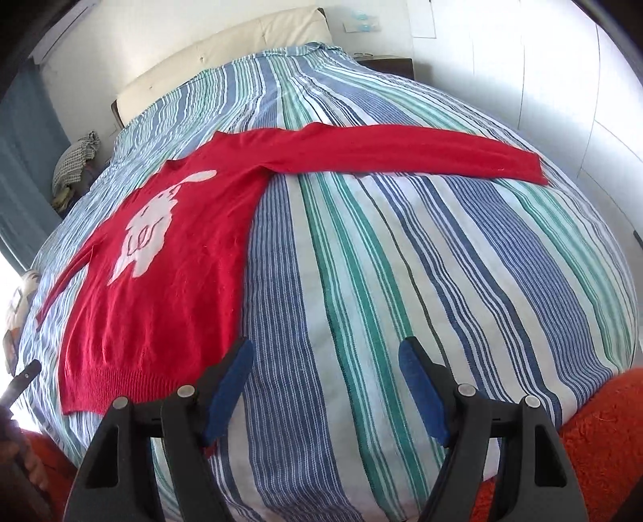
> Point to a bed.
(402, 261)
